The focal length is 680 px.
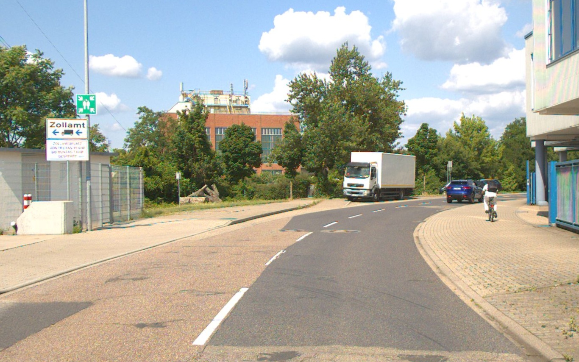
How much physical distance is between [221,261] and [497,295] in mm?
6146

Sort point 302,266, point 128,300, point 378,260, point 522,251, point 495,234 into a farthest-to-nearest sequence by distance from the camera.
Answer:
point 495,234 > point 522,251 > point 378,260 > point 302,266 > point 128,300

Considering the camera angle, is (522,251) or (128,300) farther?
(522,251)

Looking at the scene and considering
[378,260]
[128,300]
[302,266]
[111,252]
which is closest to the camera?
[128,300]

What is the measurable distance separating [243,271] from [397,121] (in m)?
45.8

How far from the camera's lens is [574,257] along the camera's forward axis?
13.4 meters

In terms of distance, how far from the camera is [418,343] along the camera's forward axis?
266 inches

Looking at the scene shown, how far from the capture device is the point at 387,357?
20.6 feet

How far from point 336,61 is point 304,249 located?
41.5 meters

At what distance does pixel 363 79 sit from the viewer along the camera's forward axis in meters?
55.3

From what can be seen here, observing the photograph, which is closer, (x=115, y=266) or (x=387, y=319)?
(x=387, y=319)

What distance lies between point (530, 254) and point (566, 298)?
5.05 metres

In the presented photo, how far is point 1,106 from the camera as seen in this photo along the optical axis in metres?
46.7

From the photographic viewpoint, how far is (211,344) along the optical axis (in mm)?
6803

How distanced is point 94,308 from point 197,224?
16.5m

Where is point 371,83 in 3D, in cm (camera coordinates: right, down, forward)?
(676, -760, 5584)

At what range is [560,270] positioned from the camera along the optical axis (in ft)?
38.4

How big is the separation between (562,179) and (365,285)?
13.2 meters

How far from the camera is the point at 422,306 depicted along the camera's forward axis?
880 centimetres

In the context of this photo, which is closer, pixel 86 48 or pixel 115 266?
pixel 115 266

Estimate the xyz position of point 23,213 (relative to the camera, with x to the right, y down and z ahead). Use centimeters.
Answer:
(-934, 111, 2475)

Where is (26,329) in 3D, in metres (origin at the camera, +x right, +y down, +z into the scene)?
(-2.93, 1.59, 7.84)

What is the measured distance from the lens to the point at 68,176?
26.3 metres
